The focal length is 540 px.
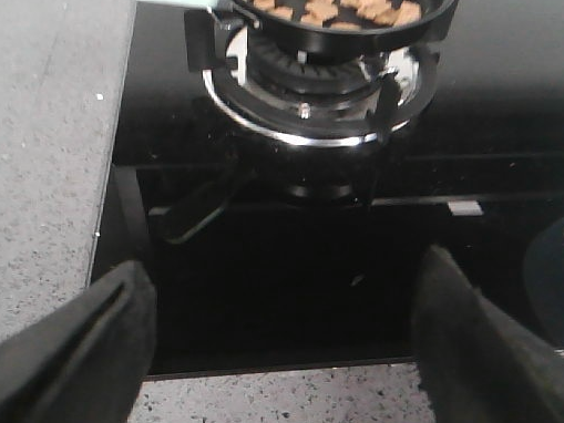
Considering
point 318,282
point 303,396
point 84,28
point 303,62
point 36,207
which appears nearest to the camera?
point 303,396

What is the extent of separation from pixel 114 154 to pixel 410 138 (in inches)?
8.07

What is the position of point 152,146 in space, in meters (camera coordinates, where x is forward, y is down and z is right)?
(0.370, -0.044, -0.088)

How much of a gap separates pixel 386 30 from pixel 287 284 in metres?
0.158

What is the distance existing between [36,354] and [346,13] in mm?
336

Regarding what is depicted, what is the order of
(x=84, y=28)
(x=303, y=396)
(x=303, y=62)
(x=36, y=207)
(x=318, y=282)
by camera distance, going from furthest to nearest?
(x=84, y=28) > (x=303, y=62) > (x=36, y=207) > (x=318, y=282) > (x=303, y=396)

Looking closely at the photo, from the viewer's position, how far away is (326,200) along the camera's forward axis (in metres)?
0.346

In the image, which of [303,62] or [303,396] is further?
[303,62]

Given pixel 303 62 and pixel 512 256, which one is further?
pixel 303 62

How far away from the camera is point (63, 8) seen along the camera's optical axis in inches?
18.86

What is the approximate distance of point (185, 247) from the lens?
1.047ft

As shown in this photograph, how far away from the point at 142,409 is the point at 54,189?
0.513 feet

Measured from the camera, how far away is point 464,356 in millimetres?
96

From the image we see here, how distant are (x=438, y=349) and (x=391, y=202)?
9.70 inches

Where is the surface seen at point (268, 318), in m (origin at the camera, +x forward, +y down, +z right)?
(0.293, 0.057, -0.007)

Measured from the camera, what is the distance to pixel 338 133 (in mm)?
369

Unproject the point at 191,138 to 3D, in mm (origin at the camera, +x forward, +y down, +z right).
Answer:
(376, -50, -63)

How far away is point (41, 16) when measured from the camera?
1.540ft

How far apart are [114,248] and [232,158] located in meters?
0.097

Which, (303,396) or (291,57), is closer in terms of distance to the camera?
(303,396)

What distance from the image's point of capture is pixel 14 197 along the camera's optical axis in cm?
34.3

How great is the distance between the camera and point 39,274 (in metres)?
0.310

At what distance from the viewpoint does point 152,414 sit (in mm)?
263
